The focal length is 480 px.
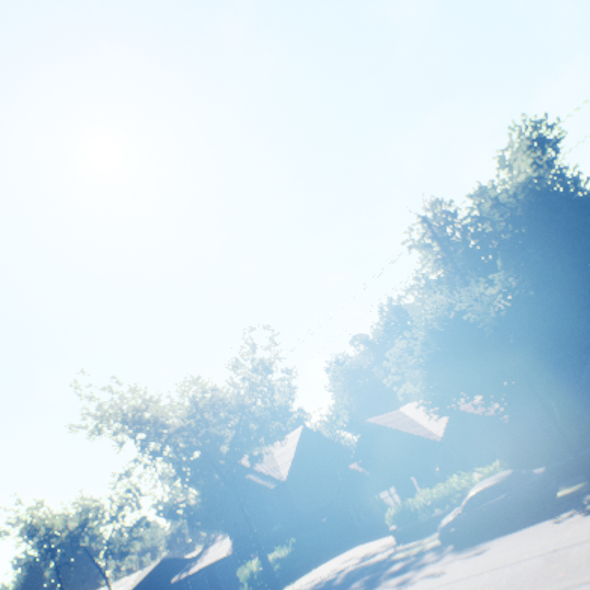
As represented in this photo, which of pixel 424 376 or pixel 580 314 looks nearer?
pixel 580 314

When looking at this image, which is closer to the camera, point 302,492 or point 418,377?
point 418,377

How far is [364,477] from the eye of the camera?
3561 centimetres

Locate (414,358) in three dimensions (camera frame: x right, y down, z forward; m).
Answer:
(5.71, 3.12, 22.53)

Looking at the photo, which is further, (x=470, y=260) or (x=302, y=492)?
(x=302, y=492)

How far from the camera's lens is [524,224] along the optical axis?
20.1m

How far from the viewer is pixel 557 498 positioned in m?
16.4

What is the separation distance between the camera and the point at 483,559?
46.1ft

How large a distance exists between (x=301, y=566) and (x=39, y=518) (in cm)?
2995

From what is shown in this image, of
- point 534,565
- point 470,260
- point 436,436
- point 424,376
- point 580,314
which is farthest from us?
point 436,436

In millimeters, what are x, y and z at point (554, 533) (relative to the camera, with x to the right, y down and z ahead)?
(7505, 6922, 13031)

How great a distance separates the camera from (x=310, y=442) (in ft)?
155

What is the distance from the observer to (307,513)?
1639 inches

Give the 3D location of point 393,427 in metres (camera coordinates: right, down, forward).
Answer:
(7.37, 10.06, 34.99)

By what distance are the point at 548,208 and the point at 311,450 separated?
34.0 metres

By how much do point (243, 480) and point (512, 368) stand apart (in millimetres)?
32289

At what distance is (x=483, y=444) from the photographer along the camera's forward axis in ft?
98.1

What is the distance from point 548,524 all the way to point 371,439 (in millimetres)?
22887

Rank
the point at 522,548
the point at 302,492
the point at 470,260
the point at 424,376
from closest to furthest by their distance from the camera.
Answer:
the point at 522,548 → the point at 424,376 → the point at 470,260 → the point at 302,492

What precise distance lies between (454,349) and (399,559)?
9703 mm

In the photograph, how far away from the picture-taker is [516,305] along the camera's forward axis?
17604 millimetres

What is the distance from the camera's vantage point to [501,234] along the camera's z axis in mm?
22323

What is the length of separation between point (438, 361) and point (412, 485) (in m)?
17.0
